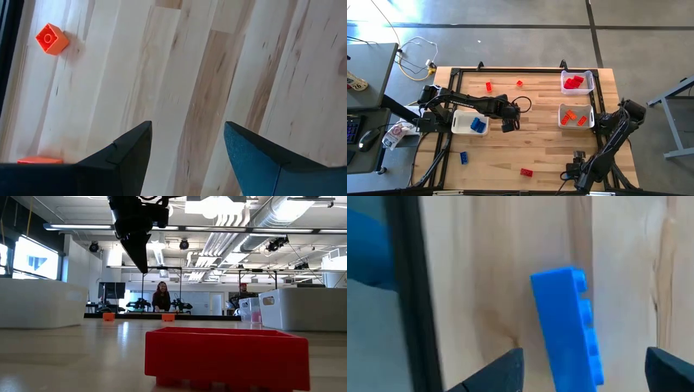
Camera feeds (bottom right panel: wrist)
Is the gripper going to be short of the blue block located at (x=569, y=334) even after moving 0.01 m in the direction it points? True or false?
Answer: true
